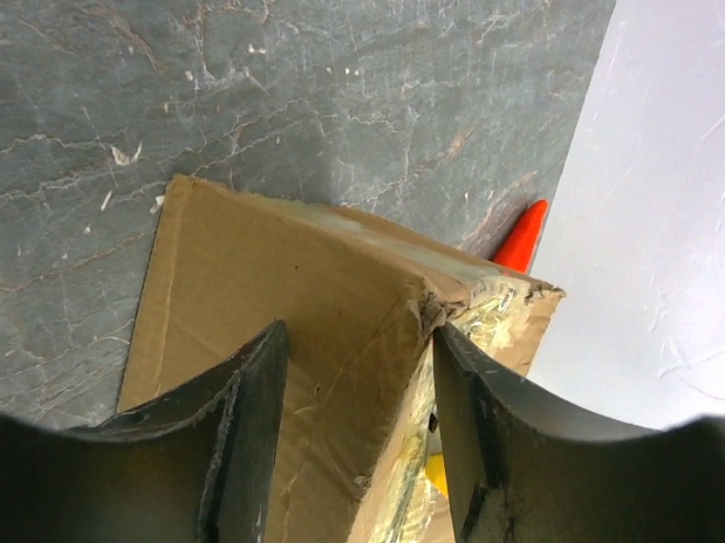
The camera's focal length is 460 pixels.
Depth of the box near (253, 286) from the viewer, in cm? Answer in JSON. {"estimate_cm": 16.7}
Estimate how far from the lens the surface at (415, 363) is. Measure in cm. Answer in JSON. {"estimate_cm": 13.2}
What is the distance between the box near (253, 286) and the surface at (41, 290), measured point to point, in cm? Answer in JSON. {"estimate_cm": 8.1}
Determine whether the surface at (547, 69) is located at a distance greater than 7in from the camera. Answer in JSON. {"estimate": true}
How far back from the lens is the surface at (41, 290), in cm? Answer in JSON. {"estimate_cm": 17.1}
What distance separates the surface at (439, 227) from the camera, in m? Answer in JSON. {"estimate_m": 0.380}
